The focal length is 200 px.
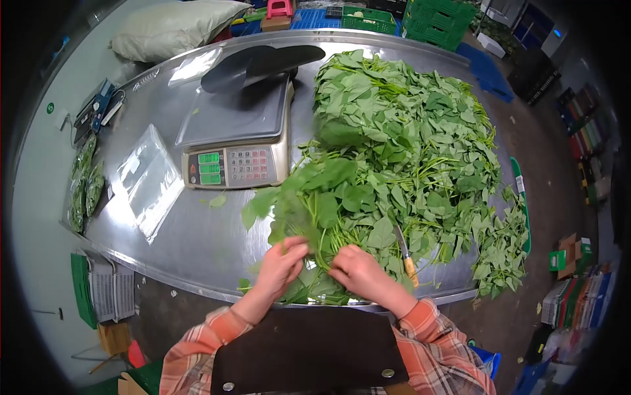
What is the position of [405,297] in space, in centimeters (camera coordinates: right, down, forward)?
(14.8, 17.2, 29.8)

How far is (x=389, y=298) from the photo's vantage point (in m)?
0.293

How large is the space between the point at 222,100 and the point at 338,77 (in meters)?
0.345

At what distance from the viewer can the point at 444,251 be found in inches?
18.38

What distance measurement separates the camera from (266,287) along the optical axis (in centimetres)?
30.4

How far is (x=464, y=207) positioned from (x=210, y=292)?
0.710 metres

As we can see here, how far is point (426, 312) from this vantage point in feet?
0.919

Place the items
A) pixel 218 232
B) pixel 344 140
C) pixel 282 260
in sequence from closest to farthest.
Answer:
1. pixel 282 260
2. pixel 344 140
3. pixel 218 232

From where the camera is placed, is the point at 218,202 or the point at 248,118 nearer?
the point at 248,118

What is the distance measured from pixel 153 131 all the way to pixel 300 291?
2.627 feet

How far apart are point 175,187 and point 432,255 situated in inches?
32.10

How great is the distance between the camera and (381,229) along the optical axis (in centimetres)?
44.8

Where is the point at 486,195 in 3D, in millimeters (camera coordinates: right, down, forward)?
(440, -8, 400)

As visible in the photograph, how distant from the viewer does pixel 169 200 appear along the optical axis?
20.81 inches

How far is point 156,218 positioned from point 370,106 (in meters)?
0.724

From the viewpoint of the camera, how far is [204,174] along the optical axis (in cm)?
50.7

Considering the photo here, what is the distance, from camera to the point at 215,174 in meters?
0.508

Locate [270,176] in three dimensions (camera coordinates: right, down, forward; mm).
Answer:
(-124, -55, 500)

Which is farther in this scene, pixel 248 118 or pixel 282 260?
pixel 248 118

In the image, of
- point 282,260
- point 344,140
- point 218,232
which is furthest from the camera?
point 218,232

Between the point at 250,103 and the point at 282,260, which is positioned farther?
the point at 250,103

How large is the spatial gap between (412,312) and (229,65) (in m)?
0.764

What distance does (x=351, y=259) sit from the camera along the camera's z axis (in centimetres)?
32.7
